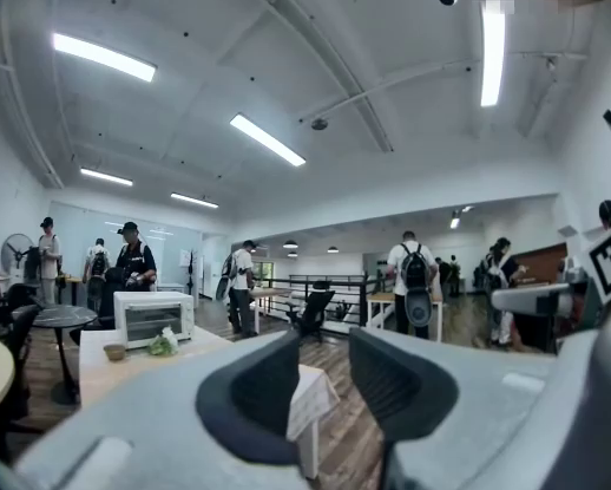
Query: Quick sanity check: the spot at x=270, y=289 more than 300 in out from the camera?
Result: no
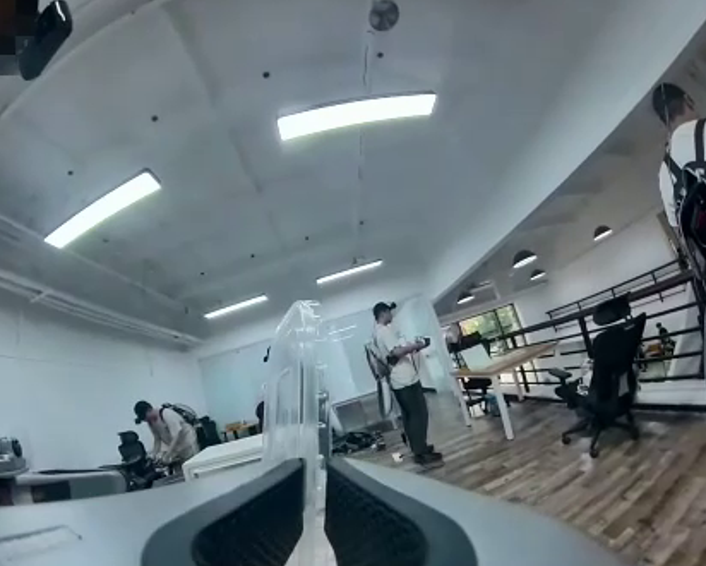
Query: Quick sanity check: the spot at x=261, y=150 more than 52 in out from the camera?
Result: yes
